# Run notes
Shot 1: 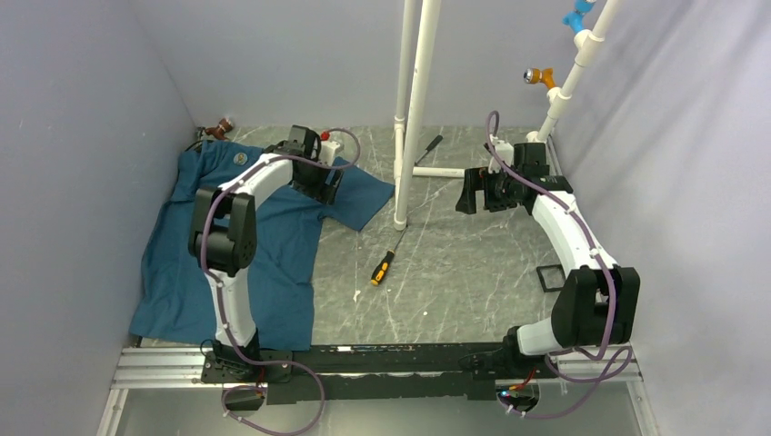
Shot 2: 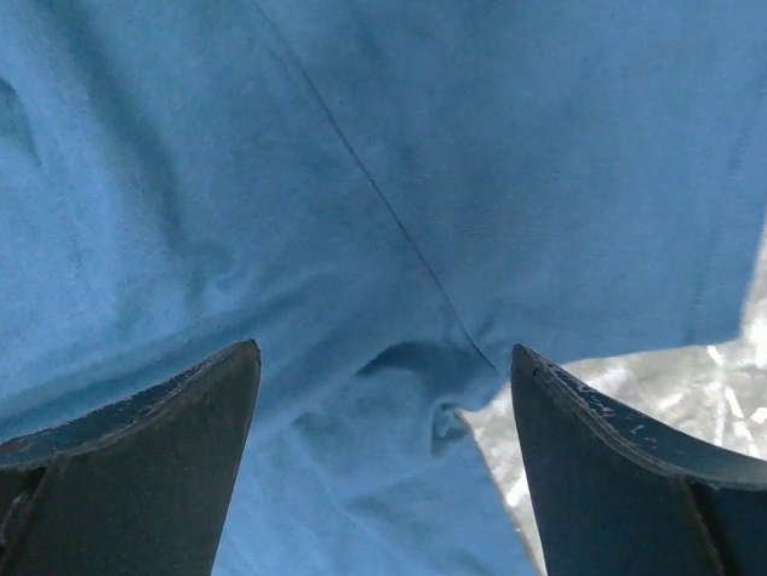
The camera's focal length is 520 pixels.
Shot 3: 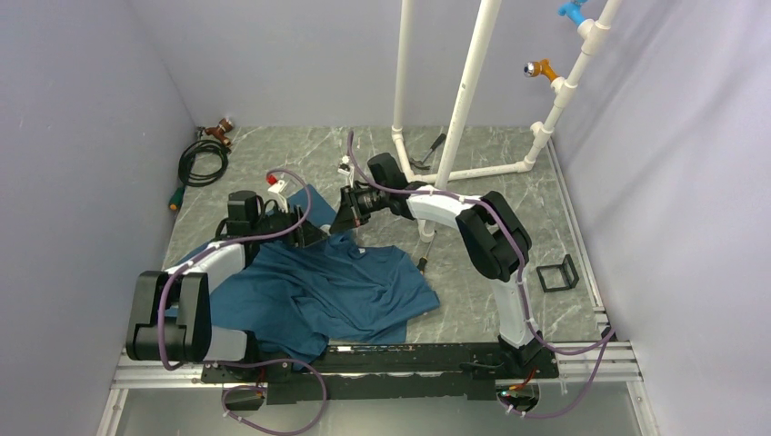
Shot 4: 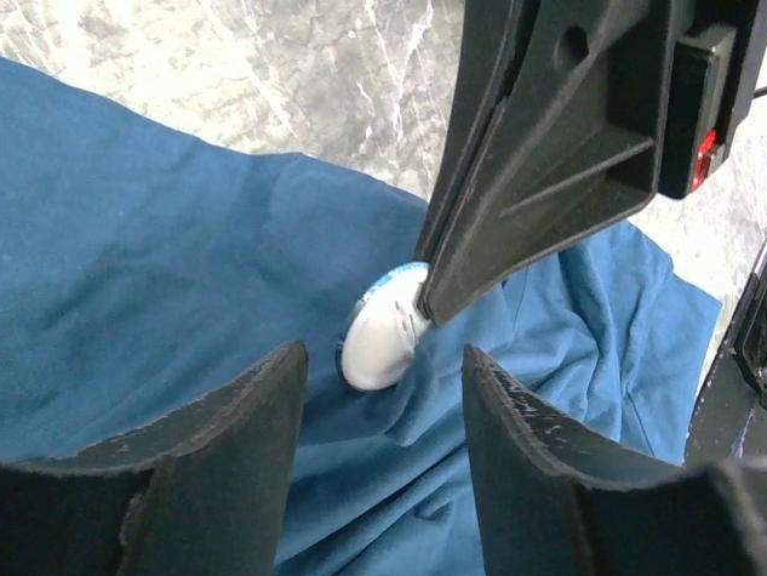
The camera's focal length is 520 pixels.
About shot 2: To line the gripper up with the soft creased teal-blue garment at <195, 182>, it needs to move 6.1 centimetres to the left.
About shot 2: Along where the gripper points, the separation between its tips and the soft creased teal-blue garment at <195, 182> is 5.1 centimetres.
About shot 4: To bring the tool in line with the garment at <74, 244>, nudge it left.
